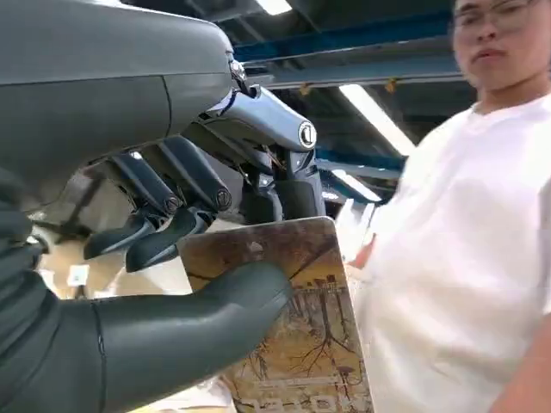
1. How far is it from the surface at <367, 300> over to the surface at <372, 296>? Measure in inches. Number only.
0.5
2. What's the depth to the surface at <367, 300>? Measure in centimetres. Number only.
65.7
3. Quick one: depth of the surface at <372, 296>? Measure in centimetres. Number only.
64.9
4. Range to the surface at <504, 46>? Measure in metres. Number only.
0.560
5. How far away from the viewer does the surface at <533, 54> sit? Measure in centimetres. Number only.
55.8
